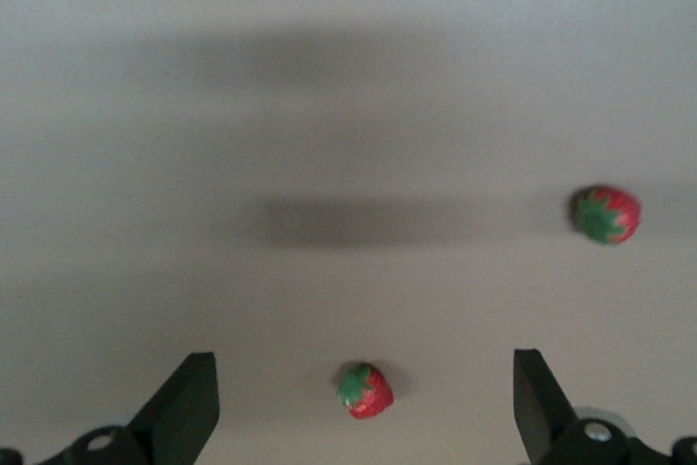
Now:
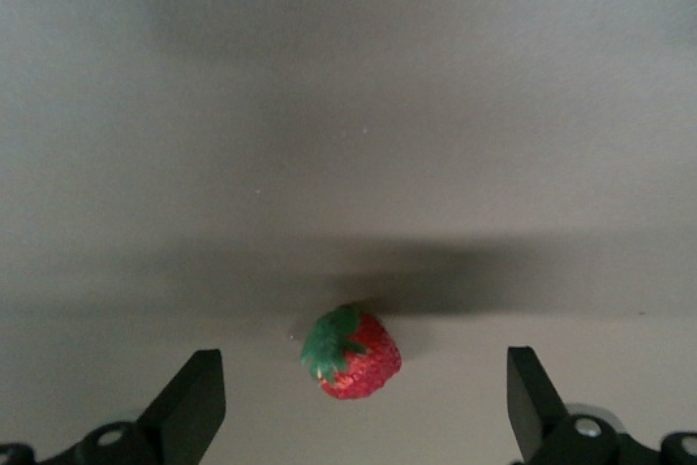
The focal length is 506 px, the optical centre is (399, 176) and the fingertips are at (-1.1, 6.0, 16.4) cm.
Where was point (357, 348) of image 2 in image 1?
[368, 388]
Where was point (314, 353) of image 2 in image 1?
[344, 391]
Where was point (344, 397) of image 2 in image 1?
[361, 417]
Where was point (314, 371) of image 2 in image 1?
[344, 401]
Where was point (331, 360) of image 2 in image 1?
[354, 394]
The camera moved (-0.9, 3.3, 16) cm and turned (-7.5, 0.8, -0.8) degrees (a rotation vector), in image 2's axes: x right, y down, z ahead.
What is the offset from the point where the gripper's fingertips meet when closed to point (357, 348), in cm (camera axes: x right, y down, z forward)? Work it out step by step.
In image 1: (368, 388)
Lens distortion: small, but the shift is too small to rely on once the turn is undone
Depth ≈ 18.4 cm
Right of the camera = (x − centre x) × depth ÷ focal length = (357 − 399) × 18.4 ÷ 506 = -1.5 cm
Down from the camera = (y − centre y) × depth ÷ focal length = (348 − 176) × 18.4 ÷ 506 = 6.3 cm
From the fingertips = (right, down, depth) − fingertips = (-1.5, 6.3, 18.4) − (-1.1, 6.0, 16.4) = (-0.4, 0.3, 2.0) cm
Between the fingers? no
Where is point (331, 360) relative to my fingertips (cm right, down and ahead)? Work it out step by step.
In image 1: (354, 394)
Lens distortion: too large to triangulate
Depth ≈ 18.2 cm
Right of the camera = (x − centre x) × depth ÷ focal length = (331 − 399) × 18.2 ÷ 506 = -2.4 cm
Down from the camera = (y − centre y) × depth ÷ focal length = (360 − 176) × 18.2 ÷ 506 = 6.6 cm
From the fingertips = (right, down, depth) − fingertips = (-2.4, 6.6, 18.2) − (-1.1, 6.0, 16.4) = (-1.3, 0.6, 1.8) cm
Between the fingers? no
